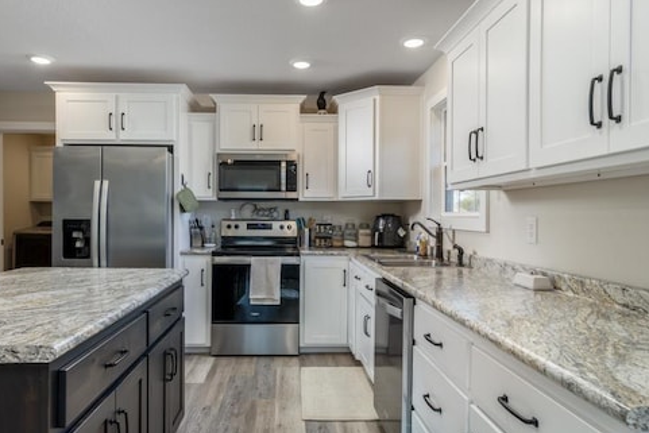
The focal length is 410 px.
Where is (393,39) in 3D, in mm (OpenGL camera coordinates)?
(460, 1204, -2918)

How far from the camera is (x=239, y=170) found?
3795 millimetres

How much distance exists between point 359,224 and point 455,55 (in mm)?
2246

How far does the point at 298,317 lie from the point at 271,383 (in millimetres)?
698

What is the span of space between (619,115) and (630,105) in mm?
36

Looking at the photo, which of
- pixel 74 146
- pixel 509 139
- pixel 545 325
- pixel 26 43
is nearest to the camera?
pixel 545 325

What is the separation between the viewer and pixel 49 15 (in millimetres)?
2447

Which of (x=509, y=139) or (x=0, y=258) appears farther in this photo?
(x=0, y=258)

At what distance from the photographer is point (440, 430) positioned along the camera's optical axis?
155 cm

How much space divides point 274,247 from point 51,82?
7.85 feet

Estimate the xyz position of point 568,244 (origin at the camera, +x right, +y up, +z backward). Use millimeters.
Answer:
(1037, -125, -1848)

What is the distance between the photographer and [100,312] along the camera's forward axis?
1.24 metres

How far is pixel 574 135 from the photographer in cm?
137

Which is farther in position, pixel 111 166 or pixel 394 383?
pixel 111 166

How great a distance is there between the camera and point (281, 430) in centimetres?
234

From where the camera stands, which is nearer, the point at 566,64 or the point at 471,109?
the point at 566,64

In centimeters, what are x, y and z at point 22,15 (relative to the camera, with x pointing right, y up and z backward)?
(-185, 123, -244)

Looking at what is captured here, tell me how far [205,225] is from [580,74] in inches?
137

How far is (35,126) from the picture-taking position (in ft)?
13.1

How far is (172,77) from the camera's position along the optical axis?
3.62 metres

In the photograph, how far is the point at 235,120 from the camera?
374 cm

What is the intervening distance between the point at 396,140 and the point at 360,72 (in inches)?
25.5

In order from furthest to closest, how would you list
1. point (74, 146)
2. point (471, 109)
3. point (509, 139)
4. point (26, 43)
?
point (74, 146) → point (26, 43) → point (471, 109) → point (509, 139)
